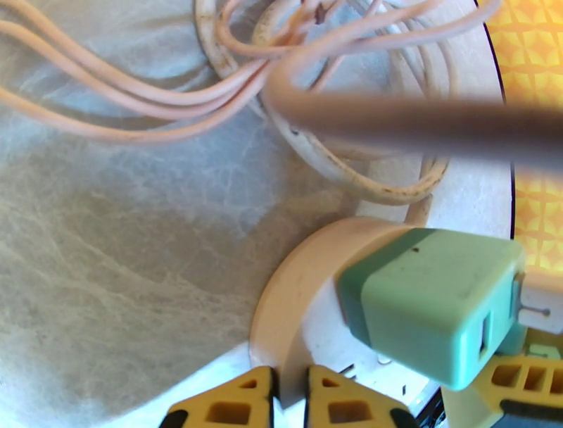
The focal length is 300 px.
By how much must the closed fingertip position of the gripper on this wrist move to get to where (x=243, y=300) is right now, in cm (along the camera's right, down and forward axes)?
(-1.6, -2.2, 1.0)

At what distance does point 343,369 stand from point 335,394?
0.079ft

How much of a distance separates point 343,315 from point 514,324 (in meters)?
0.060

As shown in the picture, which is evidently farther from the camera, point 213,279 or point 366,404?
point 213,279

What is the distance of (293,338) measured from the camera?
0.260 ft

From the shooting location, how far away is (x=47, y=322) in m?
0.061

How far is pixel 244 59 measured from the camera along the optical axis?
8.5 centimetres

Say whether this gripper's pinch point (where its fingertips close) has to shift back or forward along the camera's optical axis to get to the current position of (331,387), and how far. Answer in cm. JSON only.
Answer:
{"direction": "back", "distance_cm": 1.7}

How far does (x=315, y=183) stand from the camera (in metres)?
0.110

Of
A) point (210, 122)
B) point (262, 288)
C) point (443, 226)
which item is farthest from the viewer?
point (443, 226)

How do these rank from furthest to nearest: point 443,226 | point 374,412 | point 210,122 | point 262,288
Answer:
1. point 443,226
2. point 262,288
3. point 210,122
4. point 374,412

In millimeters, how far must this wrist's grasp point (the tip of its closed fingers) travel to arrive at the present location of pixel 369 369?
33

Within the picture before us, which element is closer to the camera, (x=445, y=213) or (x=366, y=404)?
(x=366, y=404)

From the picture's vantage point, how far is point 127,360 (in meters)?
0.078

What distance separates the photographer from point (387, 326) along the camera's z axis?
68mm

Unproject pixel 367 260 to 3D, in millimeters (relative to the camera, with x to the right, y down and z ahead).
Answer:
(24, 10, 84)

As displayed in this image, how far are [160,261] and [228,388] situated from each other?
0.042m

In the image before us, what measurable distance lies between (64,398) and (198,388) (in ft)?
0.172

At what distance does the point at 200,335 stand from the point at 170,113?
7.1 centimetres

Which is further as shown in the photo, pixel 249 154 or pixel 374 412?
pixel 249 154

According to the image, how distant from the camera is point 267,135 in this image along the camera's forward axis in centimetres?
9.6

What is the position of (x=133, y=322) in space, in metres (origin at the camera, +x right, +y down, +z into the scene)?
(-0.046, 0.030, 0.078)

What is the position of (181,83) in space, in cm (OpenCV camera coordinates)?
(-3.0, -4.2, 7.6)

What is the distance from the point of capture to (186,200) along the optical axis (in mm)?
84

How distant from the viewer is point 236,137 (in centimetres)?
9.0

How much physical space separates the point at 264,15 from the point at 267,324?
10.8 cm

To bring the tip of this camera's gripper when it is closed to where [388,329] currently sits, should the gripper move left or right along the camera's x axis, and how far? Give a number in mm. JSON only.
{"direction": "right", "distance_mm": 24}
